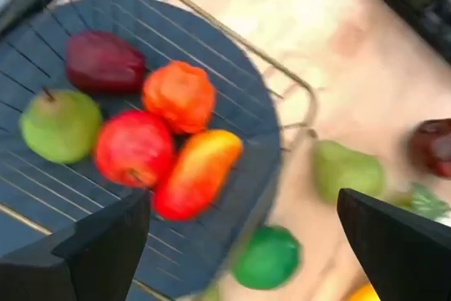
- Once the picture is given a quarter turn to the left, is the green pear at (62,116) positioned higher or lower than the dark red fruit at (443,142)?
= lower
- In the camera image, which way should you not move to go from the green pear toward the dark red fruit at (443,142), right or left?
= left
- Is the red apple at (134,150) less or more of a hazard to an arm working on the right side of the view than to one on the left?
= less
